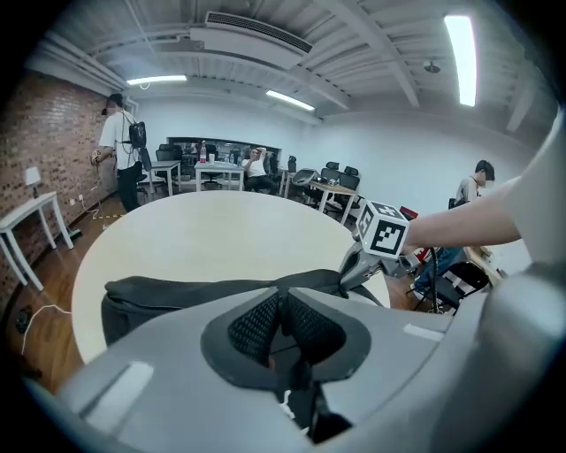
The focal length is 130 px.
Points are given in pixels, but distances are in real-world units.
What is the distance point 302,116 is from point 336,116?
3.275 feet

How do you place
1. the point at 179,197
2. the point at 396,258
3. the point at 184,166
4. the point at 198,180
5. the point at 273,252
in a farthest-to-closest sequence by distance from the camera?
the point at 184,166, the point at 198,180, the point at 179,197, the point at 273,252, the point at 396,258

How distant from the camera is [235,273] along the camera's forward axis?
0.29m

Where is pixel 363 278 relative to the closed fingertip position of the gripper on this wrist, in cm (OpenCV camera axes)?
(15.7, 5.8, 12.6)

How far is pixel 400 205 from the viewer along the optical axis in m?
2.12

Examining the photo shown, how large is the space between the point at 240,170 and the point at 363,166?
8.801 feet

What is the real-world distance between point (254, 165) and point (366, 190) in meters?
2.54

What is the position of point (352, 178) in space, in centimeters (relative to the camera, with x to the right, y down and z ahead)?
(159.9, -104.0, 277.0)

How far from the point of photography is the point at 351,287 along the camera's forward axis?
0.26 metres

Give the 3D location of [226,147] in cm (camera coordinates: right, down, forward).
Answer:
(-166.6, -228.1, 350.1)

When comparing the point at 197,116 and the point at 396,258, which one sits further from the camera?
the point at 197,116

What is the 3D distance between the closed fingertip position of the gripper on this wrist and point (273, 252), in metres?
0.28

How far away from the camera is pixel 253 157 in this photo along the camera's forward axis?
2.56 m

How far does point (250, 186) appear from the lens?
2548mm

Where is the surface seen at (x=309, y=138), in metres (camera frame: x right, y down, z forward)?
(0.898, -2.895, 4.040)

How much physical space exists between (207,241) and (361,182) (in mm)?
3371

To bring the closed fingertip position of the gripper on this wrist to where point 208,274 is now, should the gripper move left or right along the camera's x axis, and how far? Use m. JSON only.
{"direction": "left", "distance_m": 0.177}

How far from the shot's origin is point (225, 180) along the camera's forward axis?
12.707ft

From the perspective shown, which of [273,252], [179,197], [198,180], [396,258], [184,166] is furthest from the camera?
[184,166]

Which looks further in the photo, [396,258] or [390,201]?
[390,201]

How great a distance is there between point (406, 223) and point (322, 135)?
4424mm

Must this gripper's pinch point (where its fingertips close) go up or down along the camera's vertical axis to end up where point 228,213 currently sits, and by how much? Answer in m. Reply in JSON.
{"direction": "up", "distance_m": 0.097}

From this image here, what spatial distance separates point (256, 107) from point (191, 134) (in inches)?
78.77

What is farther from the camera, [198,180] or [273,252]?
[198,180]

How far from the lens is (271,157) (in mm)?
4054

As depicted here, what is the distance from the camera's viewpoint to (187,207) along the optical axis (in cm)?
53.3

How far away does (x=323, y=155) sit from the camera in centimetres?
365.8
